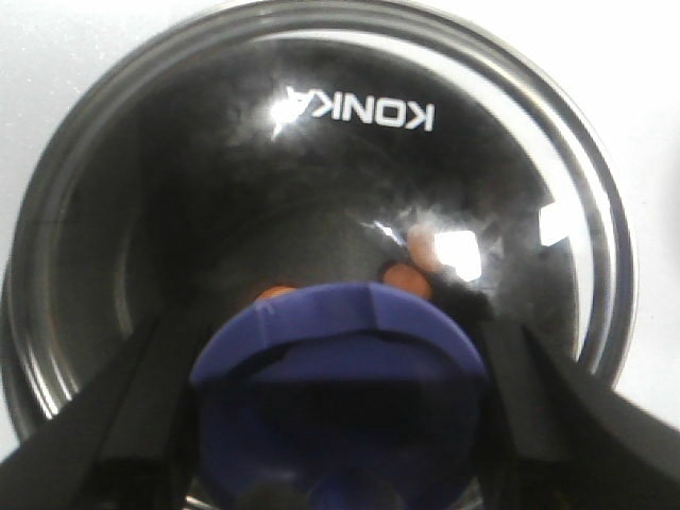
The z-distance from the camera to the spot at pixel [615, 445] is 3in.
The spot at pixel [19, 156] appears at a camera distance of 9in.
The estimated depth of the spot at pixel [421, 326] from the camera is 4in.
